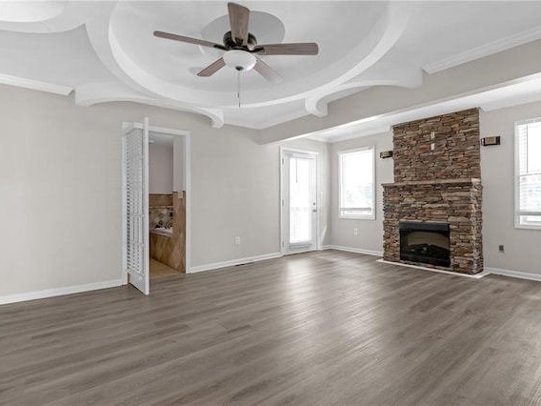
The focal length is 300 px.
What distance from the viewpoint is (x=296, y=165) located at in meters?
6.60

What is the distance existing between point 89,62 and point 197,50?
1155 mm

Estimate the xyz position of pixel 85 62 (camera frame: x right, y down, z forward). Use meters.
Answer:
(-1.93, -1.46, 3.22)

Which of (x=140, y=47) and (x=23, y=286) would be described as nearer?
(x=140, y=47)

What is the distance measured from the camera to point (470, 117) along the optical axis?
4749mm

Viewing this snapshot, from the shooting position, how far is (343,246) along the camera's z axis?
698 cm

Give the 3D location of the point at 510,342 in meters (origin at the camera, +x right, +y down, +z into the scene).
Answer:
(1.93, 1.12, 2.41)

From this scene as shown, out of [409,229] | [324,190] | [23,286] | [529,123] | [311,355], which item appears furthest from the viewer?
[324,190]

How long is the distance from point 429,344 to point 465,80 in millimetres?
2611

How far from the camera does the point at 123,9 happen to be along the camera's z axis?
8.00 ft

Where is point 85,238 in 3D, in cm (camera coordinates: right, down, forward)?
(-243, 47, 406)

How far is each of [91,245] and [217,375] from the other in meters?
2.95

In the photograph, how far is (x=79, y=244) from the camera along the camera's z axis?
13.2ft

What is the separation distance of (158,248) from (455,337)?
525cm

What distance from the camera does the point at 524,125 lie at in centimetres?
440

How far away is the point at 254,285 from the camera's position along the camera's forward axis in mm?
4178

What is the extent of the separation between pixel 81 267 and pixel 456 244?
5.47 metres

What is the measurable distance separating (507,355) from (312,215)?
480cm

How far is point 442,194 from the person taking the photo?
4.96m

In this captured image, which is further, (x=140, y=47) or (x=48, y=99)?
(x=48, y=99)

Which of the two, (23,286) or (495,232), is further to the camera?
(495,232)

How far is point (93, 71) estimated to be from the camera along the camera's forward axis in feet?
11.2

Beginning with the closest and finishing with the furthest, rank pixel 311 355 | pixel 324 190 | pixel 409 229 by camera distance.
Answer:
pixel 311 355 → pixel 409 229 → pixel 324 190
